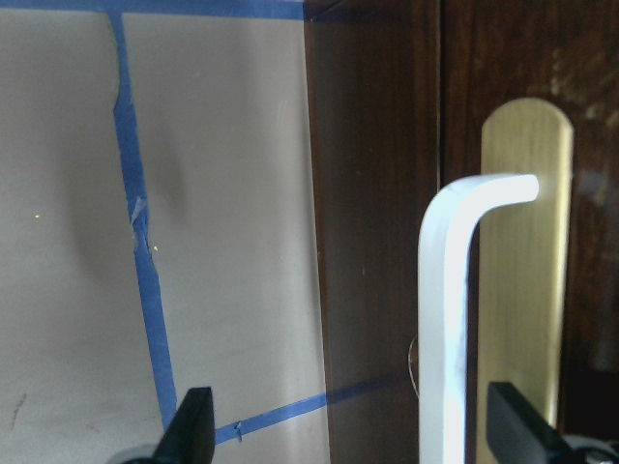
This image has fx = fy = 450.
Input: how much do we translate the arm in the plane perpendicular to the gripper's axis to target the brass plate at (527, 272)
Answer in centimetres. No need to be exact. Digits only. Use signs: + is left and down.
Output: -5, -5
